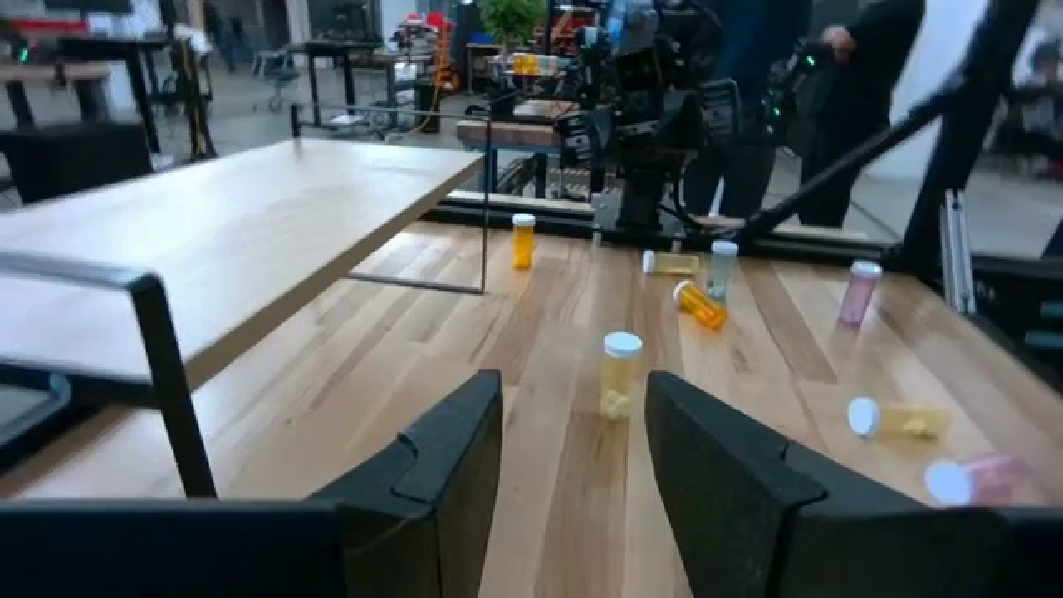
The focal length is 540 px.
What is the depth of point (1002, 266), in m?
0.68
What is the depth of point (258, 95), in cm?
452.8
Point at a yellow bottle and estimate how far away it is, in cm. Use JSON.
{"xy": [522, 218], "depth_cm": 62.3}
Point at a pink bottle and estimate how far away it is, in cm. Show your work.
Pixel: (866, 273)
Edges: (853, 324), (868, 261)
Apparent size = sqrt((868 - 853)**2 + (324 - 261)**2) = 65 px
Actual size ~ 6.7 cm
Depth = focal length * actual size / apparent size = 540 * 6.7 / 65 = 55.7 cm
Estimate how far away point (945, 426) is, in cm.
39.4
